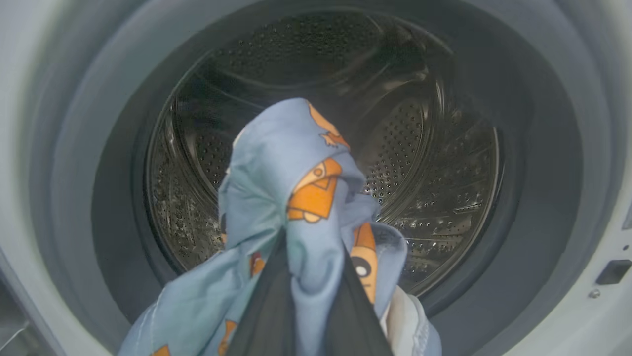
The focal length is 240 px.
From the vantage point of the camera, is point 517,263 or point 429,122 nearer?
point 517,263

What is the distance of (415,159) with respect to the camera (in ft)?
1.499

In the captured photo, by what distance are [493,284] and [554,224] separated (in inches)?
2.97

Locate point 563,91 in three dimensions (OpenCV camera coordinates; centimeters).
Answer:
(11.4, -3.9, 10.7)

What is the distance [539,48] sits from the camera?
0.099 metres

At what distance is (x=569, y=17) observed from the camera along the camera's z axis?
8.9 centimetres

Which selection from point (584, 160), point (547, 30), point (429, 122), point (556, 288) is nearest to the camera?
point (547, 30)

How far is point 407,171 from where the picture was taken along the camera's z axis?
1.567 ft

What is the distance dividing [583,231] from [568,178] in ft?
0.112

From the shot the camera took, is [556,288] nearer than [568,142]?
No

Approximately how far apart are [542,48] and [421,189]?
36.9cm

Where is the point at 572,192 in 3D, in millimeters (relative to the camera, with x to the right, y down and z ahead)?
(149, 10, 136)

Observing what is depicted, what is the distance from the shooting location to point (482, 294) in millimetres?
206

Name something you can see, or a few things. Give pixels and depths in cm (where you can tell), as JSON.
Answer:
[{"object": "grey gasket", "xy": [542, 149]}, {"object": "drum", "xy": [434, 149], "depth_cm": 41.8}, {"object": "blue garment", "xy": [276, 163]}]

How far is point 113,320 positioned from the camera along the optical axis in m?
0.134

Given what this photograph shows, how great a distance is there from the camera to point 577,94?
0.104 metres

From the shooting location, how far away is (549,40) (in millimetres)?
96
